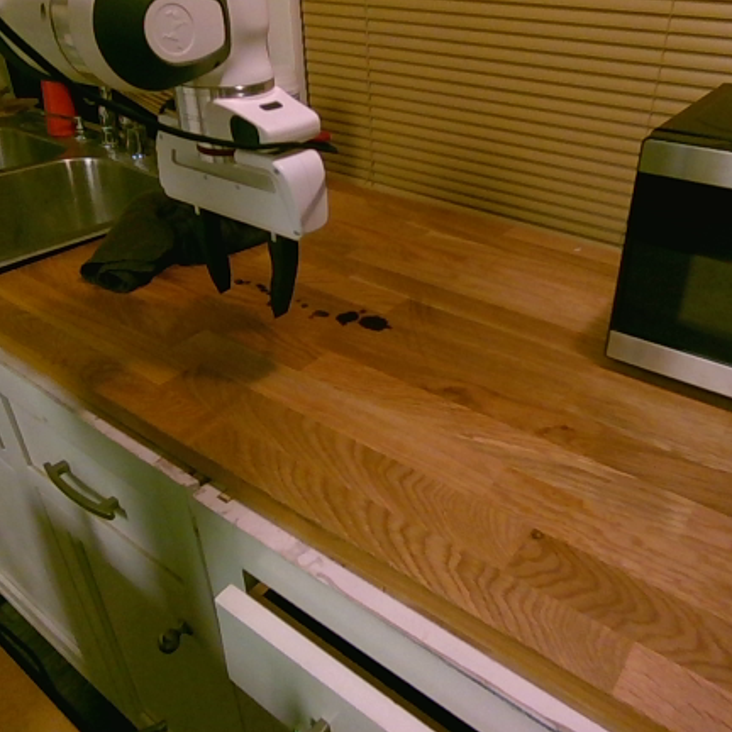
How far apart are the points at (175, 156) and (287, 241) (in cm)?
14.6
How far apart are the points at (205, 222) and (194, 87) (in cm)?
15.4
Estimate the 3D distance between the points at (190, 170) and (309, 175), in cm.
14.4
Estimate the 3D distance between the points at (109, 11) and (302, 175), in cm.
18.1
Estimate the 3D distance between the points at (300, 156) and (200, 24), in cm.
12.4
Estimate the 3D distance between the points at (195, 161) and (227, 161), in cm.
4.8
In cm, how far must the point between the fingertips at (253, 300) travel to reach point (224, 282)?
4.1
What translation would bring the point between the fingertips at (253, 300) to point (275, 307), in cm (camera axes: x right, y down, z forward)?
3.0, 0.8, -3.7
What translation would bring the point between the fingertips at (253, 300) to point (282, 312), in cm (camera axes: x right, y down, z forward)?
3.5, 1.3, -3.1
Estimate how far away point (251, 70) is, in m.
0.551
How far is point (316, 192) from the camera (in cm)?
57.3
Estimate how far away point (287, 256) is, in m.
0.626
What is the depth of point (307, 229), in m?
0.578
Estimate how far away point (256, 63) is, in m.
0.554
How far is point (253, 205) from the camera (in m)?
0.599
